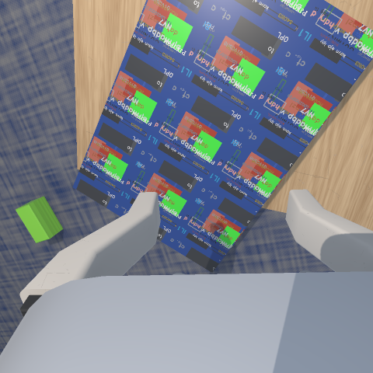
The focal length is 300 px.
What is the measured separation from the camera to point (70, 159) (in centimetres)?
30.8

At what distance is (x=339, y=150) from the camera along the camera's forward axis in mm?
237

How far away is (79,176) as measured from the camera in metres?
0.291

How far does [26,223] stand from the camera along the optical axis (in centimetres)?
32.1

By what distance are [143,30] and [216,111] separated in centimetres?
8.2

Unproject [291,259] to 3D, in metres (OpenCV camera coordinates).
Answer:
(0.103, 0.072, 0.283)

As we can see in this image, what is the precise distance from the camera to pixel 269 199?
0.879ft

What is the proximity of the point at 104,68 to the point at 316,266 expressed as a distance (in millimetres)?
268

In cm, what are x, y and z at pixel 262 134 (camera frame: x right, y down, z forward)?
(6.1, -4.2, 23.3)

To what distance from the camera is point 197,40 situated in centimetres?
22.2

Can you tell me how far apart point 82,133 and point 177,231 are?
0.438 ft

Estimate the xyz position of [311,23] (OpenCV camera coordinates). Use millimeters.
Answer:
(86, -112, 199)

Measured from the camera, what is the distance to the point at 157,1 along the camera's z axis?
8.65 inches

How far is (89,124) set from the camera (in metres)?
0.289

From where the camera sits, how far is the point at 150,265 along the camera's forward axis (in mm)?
330

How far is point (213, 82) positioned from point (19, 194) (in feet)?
0.826
